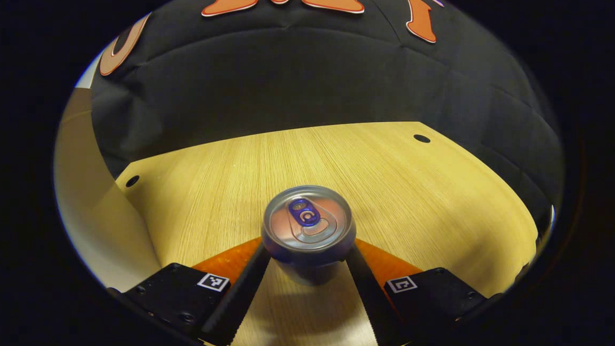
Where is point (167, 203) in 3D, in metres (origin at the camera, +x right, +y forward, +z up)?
(-0.302, 0.269, -0.076)

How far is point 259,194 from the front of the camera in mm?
293

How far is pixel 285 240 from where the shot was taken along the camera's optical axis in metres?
0.10

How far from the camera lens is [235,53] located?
0.870ft

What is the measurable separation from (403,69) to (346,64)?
180mm

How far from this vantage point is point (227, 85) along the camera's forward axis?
1.100 ft

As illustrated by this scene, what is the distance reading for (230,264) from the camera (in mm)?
91

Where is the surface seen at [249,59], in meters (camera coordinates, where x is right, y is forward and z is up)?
(-0.131, 0.289, 0.291)

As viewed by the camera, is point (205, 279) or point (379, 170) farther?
point (379, 170)

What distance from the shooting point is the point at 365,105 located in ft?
1.48

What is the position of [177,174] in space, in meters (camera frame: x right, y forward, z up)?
(-0.337, 0.347, -0.006)

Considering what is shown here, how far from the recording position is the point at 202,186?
1.021 ft

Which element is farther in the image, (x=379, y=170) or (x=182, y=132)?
(x=182, y=132)

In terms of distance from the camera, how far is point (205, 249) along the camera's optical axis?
20.0 cm

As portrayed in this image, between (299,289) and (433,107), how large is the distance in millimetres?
740

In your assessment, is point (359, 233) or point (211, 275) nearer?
point (211, 275)

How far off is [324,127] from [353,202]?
12.20 inches

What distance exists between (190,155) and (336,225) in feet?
1.58

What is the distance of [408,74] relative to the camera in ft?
1.17

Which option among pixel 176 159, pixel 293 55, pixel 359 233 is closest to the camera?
pixel 359 233

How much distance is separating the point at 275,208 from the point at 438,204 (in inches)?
11.85

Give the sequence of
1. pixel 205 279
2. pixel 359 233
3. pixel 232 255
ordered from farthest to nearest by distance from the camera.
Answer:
pixel 359 233, pixel 232 255, pixel 205 279

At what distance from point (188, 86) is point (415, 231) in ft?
1.93
